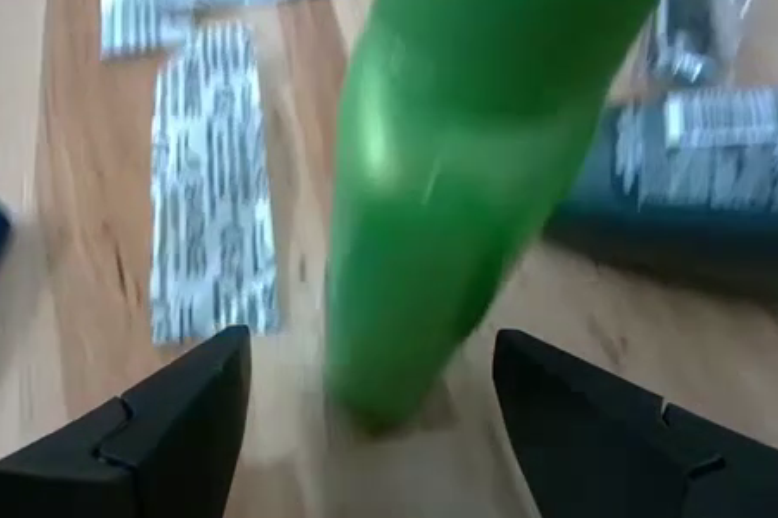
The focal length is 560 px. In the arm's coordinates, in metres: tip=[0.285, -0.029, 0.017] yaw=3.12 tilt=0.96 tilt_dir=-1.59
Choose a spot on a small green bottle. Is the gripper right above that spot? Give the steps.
Small green bottle: pixel (470, 175)
Going straight down, the gripper lands at: (377, 363)
Offset right in the picture ~ 0.005 m
Offset up in the picture ~ -0.005 m, after correcting for the viewing angle (in raw pixels, the point is above the landing spot)
Picture right, in the arm's axes = (cos(yaw), sin(yaw)) = (cos(3.12), sin(3.12)) = (-1.000, 0.022)
Picture up, in the arm's axes = (-sin(yaw), cos(yaw)) = (-0.022, -1.000)
Move = offset right * picture right + offset up * picture up = 0.005 * (-1.000, 0.022) + (-0.005) * (-0.022, -1.000) = (-0.005, 0.005) m
Target = tip + move = (0.285, -0.029) + (-0.005, 0.005) = (0.280, -0.024) m
Distance to move = sqrt((-0.005)**2 + 0.005**2) = 0.007 m
Lined up (within 0.02 m)? 0.007 < 0.02, so yes
